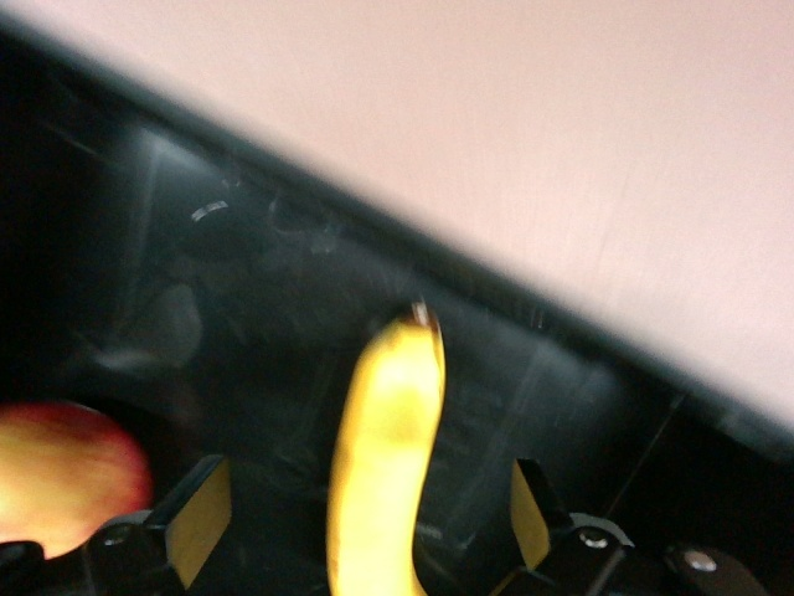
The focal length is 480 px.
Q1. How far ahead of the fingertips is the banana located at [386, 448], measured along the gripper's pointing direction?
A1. 19 mm

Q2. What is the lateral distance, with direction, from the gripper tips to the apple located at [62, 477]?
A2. Left 104 mm

